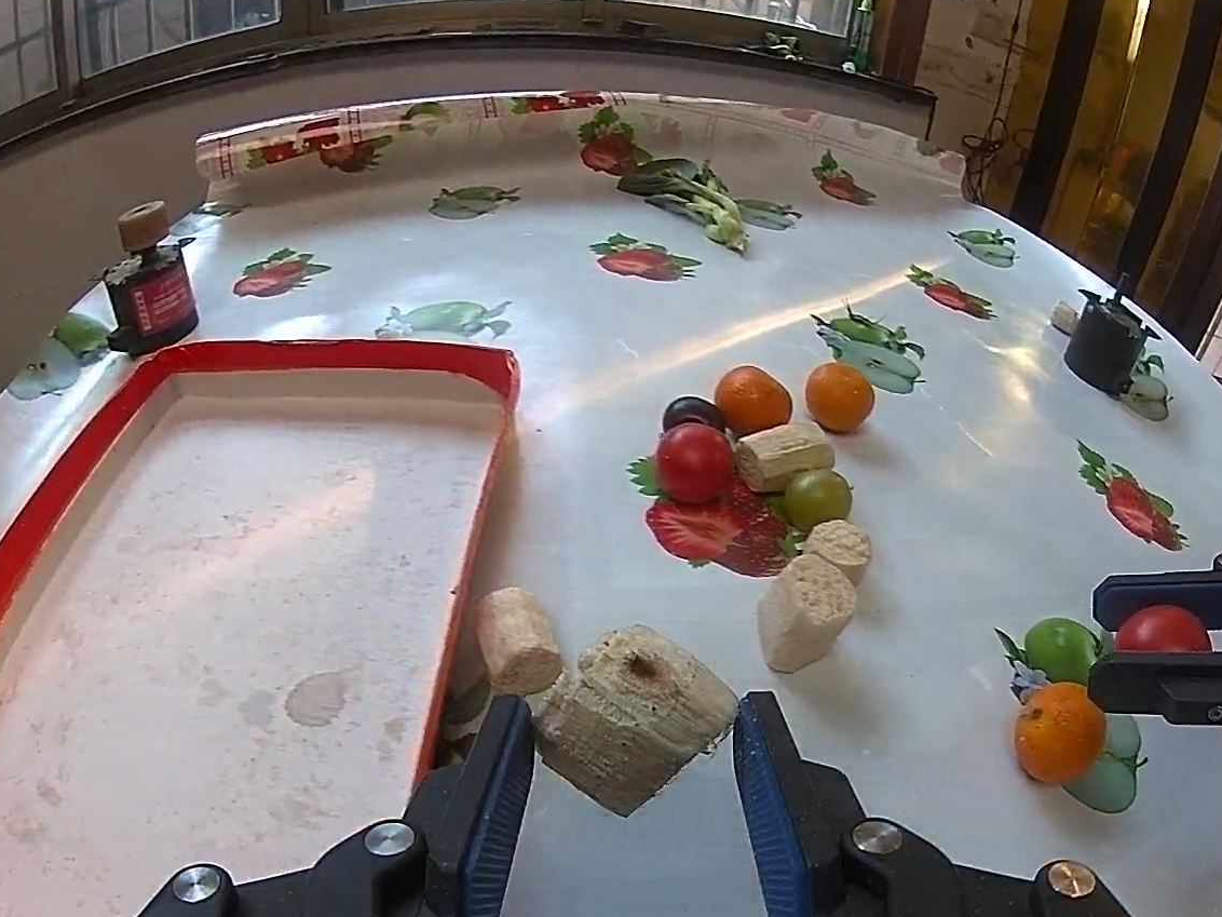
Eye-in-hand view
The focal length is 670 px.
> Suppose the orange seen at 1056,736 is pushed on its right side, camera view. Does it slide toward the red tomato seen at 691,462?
yes
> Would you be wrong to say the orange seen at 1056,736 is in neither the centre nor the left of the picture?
no
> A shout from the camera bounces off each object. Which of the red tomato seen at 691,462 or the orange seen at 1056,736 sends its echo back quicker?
the orange
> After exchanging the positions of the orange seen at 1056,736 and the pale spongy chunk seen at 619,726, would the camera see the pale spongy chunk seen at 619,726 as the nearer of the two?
no
